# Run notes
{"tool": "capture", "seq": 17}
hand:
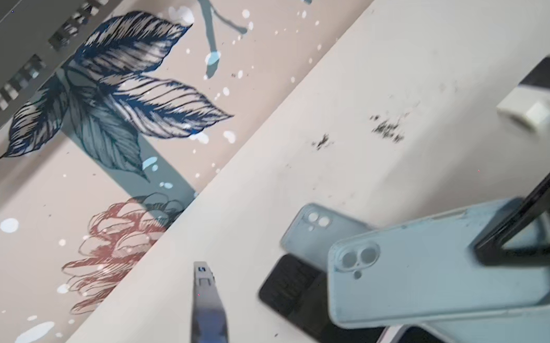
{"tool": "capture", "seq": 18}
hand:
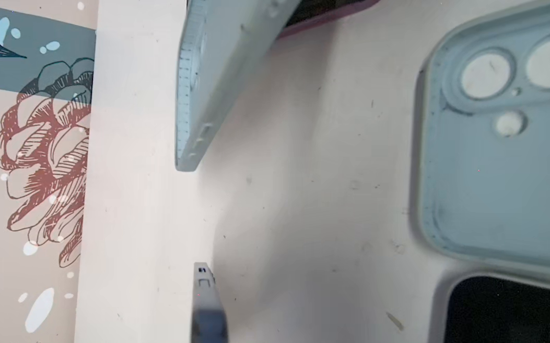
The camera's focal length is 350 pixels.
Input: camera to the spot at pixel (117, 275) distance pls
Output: 35.3cm
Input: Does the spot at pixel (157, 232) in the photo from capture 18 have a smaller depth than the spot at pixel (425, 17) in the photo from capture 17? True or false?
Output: true
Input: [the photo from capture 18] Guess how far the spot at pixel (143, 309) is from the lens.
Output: 30.6cm
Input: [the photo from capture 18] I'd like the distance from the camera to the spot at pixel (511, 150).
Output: 13.5cm
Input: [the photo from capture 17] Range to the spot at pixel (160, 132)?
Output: 57.7cm
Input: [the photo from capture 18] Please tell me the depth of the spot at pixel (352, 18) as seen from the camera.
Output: 18.0cm
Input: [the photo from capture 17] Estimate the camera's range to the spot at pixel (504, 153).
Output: 46.2cm
